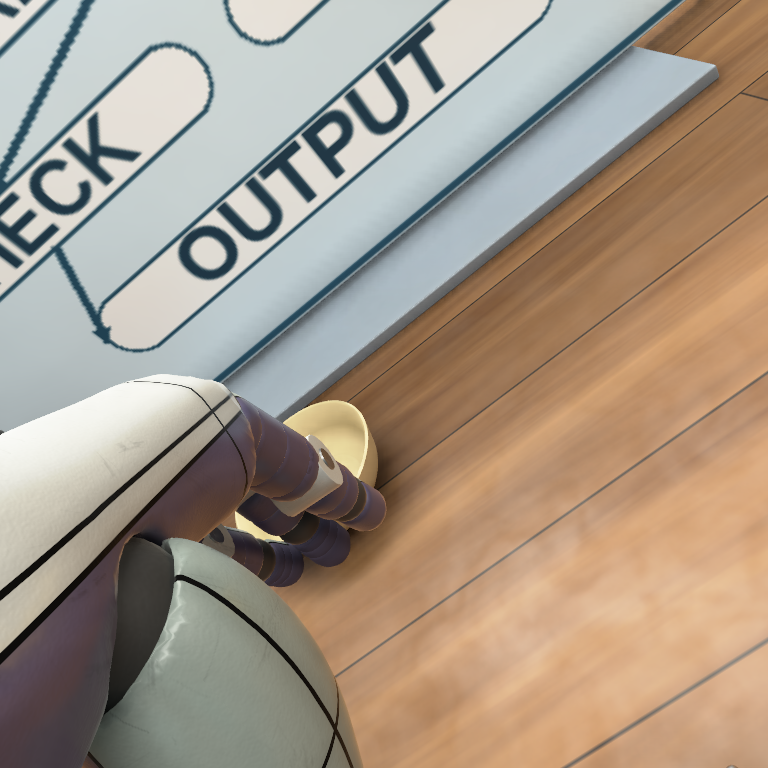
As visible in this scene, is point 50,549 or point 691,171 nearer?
point 50,549

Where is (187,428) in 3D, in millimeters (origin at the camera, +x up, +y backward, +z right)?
(-7, -105, -32)

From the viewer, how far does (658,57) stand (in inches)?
20.51

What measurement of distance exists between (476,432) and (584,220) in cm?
18.5

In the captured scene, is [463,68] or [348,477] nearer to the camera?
[348,477]

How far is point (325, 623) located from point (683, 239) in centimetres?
32.5

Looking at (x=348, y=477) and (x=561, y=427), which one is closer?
(x=348, y=477)

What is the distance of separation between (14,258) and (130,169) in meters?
0.117

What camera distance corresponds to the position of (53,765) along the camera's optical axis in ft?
0.197

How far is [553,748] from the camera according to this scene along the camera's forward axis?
0.276 metres

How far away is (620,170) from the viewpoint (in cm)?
48.3

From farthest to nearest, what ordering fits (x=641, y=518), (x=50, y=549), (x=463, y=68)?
(x=463, y=68) → (x=641, y=518) → (x=50, y=549)

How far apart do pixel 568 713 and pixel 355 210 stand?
1.385ft

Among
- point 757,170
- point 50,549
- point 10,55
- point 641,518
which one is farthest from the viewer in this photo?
point 10,55

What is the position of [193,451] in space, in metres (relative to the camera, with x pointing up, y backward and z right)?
(-0.011, -0.102, -0.030)

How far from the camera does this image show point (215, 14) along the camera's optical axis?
45.6 centimetres

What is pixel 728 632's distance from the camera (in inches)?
10.38

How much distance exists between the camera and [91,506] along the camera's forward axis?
0.075m

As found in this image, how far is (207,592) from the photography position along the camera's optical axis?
79mm

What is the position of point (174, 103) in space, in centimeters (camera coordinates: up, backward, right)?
(20.8, -48.0, -15.6)

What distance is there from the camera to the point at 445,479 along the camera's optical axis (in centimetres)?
40.3

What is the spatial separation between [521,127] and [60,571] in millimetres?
575

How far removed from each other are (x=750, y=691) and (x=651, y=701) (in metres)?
0.037
